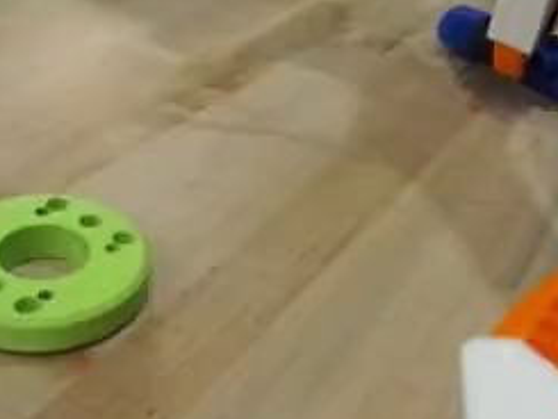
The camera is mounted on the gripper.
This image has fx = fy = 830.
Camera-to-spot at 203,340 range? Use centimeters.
38.0 cm.
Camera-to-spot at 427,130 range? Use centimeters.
55.9 cm.
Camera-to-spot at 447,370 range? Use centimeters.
38.2 cm.
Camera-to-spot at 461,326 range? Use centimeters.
40.6 cm.
